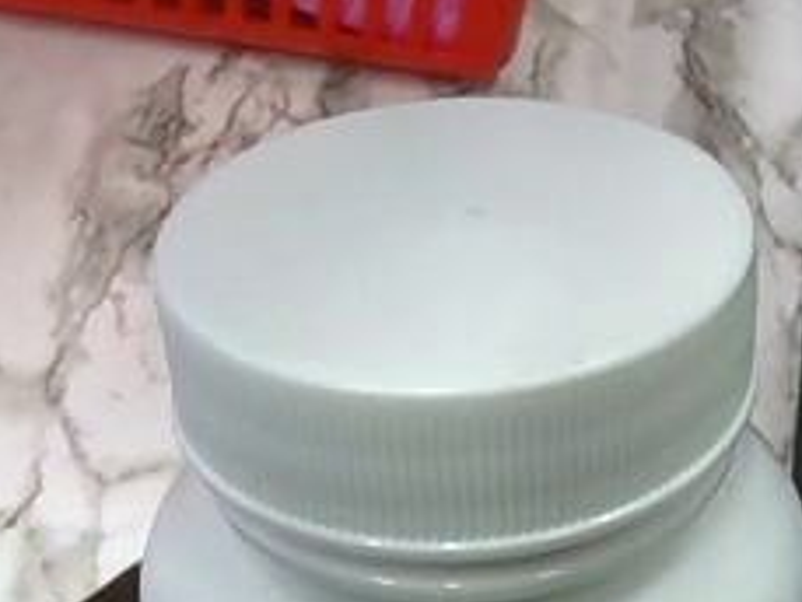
1. For grasp planning: is the width of the cap at (460,323) less than 2 centimetres?
(a) No
(b) Yes
a
2. What camera-frame translation would place the cap at (460,323) exactly where the white bottle at (485,568) is (left/right, up/down, forward/back)?
0.1 centimetres to the right, 1.4 centimetres down and 0.2 centimetres forward.
